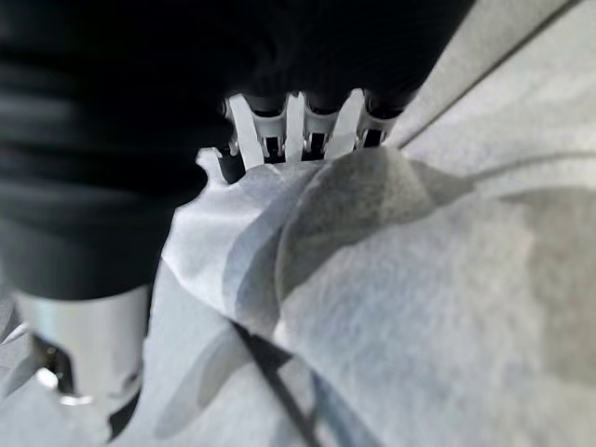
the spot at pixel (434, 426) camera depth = 7.3 centimetres.
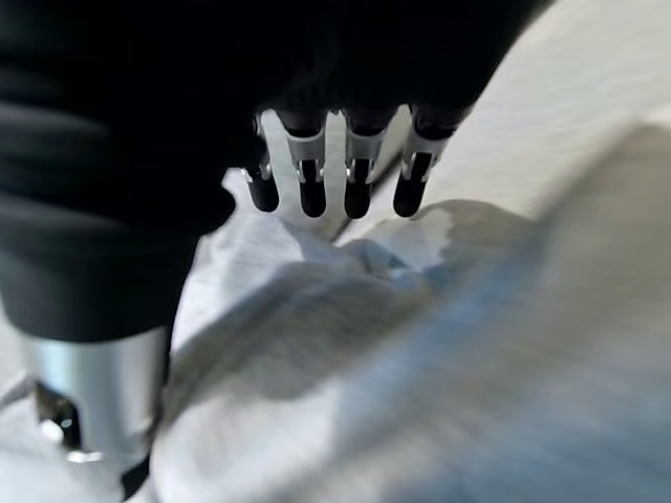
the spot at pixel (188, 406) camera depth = 10.1 centimetres.
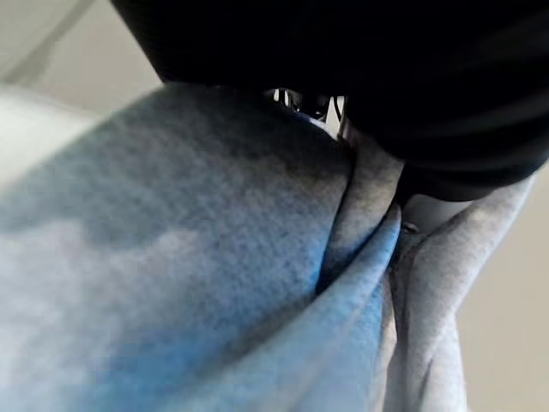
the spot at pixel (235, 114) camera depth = 8.3 centimetres.
